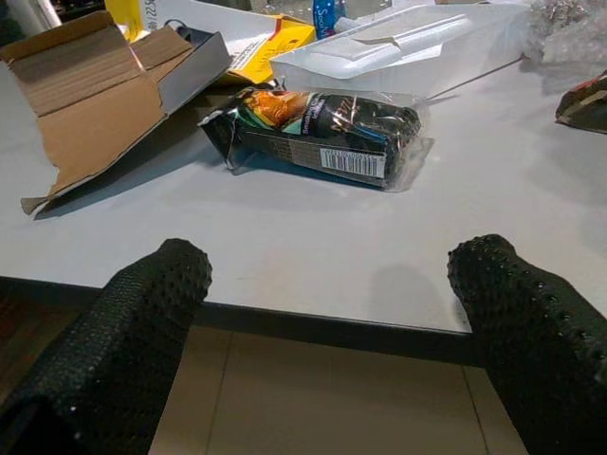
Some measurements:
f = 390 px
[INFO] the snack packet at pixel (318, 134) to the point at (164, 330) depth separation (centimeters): 10.8
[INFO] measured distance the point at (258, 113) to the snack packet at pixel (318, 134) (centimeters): 3.5
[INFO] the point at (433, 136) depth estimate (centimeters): 21.3
